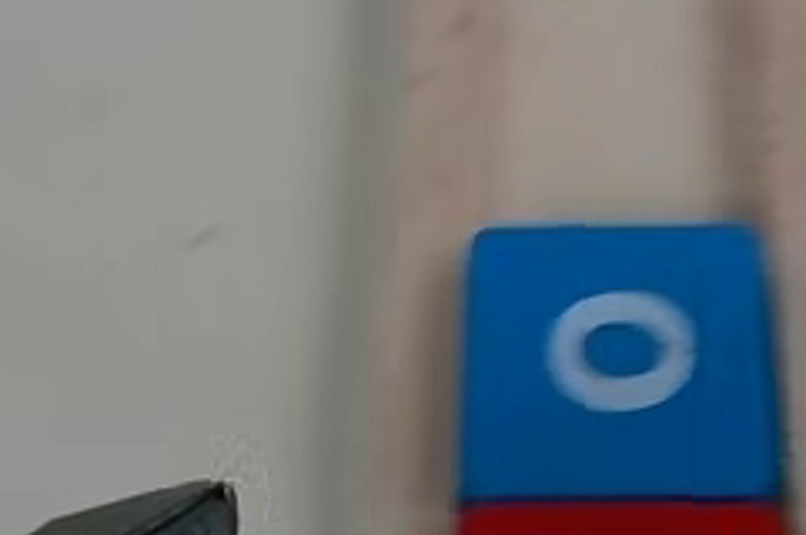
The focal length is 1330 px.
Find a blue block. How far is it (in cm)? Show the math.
Location: (620, 342)
Edge pixels: (464, 364), (769, 359)
Apparent size = √((769 − 464)² + (364 − 359)²) = 305 px
Actual size ≈ 3.2 cm
Distance from the camera = focal length × actual size ÷ apparent size = 1330 × 3.2 ÷ 305 = 14.0 cm
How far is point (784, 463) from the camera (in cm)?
13.8
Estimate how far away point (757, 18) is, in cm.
17.1
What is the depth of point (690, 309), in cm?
14.0
